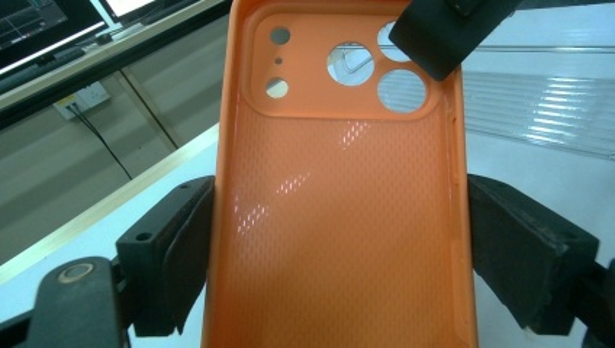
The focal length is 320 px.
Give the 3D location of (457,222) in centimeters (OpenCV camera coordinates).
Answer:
(4.1, 1.3, 8.6)

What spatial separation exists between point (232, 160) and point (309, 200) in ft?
0.084

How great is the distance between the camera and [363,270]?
0.087m

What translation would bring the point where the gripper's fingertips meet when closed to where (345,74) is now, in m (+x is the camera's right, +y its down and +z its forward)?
(0.032, -0.116, 0.230)

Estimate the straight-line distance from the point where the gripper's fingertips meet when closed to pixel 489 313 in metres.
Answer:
0.110

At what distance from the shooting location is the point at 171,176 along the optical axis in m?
0.379

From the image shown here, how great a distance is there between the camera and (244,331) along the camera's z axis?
0.084m

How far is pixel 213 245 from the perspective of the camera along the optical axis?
8.5cm

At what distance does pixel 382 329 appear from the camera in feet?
0.277

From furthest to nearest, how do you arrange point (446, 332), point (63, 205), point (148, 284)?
point (63, 205)
point (446, 332)
point (148, 284)

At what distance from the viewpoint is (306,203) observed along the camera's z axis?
9.1 cm

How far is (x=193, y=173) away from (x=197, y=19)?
958 mm

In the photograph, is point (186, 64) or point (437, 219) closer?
point (437, 219)

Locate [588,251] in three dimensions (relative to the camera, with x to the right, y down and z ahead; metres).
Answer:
(0.051, 0.014, 0.057)

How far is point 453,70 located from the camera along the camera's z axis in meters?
0.091

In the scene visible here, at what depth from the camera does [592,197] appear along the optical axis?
0.182 metres

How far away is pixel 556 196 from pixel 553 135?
6.1 centimetres

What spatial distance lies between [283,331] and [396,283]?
0.110ft

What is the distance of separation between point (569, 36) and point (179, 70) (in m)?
1.402

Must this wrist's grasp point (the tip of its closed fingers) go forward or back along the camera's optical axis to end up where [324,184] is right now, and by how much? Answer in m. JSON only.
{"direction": "back", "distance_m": 0.021}

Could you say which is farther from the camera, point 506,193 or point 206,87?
point 206,87

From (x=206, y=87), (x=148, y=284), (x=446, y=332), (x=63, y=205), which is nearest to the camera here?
(x=148, y=284)

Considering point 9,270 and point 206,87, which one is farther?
point 206,87

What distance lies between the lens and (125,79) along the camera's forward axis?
1.271 m

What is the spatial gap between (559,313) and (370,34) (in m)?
0.087

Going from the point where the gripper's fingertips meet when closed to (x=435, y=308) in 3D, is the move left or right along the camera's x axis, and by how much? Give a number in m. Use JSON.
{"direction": "right", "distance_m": 0.025}

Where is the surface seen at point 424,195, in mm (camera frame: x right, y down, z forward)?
(33, 6, 90)
